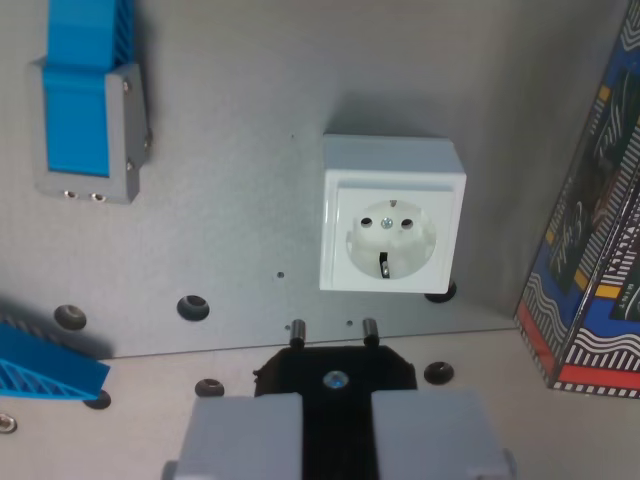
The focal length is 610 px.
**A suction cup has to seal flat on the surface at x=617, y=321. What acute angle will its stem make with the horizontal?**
88°

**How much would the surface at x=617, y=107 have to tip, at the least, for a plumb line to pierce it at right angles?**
88°

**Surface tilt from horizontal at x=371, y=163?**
88°

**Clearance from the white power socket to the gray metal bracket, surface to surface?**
82 mm

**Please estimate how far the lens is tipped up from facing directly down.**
28°

